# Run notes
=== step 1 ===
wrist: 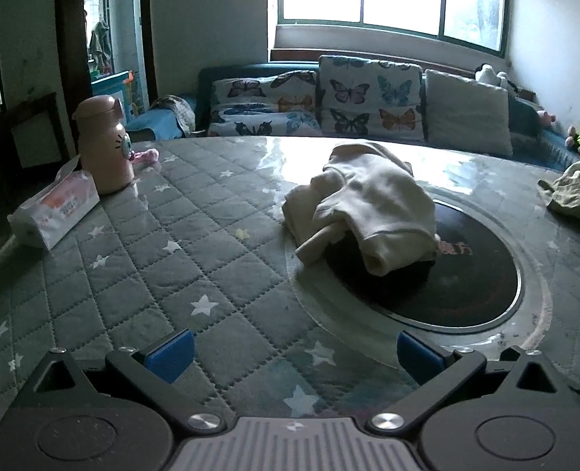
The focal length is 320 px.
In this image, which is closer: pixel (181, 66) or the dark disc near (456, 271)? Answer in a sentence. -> Between pixel (181, 66) and the dark disc near (456, 271), the one more in the foreground is the dark disc near (456, 271).
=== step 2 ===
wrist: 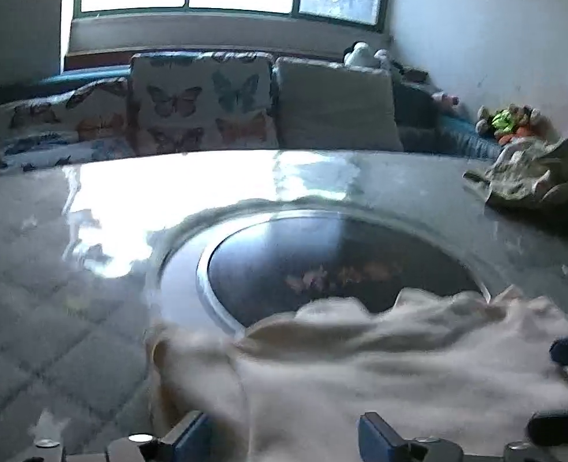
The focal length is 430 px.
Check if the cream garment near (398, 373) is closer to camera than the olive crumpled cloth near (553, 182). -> Yes.
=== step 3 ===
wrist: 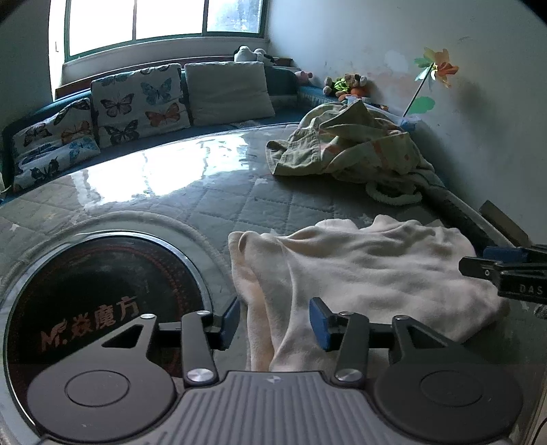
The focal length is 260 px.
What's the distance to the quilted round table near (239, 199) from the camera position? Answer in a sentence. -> From where the picture was taken, the quilted round table near (239, 199) is about 31.9 cm away.
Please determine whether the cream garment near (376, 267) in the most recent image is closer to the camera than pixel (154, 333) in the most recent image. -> No.
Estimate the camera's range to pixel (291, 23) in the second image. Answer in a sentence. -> Pixel (291, 23) in the second image lies at roughly 258.4 cm from the camera.
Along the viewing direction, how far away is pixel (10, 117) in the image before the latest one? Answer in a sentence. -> Pixel (10, 117) in the image before the latest one appears at a camera distance of 145.3 cm.
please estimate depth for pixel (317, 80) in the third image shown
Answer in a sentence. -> In camera coordinates, pixel (317, 80) in the third image shown has a depth of 187.0 cm.
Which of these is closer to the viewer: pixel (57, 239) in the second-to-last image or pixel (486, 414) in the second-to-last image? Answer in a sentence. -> From the camera's viewpoint, the closer of pixel (57, 239) in the second-to-last image and pixel (486, 414) in the second-to-last image is pixel (486, 414) in the second-to-last image.
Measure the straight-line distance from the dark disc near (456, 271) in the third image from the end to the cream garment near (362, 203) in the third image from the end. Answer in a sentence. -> The estimated distance from the cream garment near (362, 203) in the third image from the end to the dark disc near (456, 271) in the third image from the end is 12.6 cm.
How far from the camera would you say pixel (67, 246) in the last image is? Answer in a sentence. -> The distance between the lens and pixel (67, 246) in the last image is 22.9 cm.
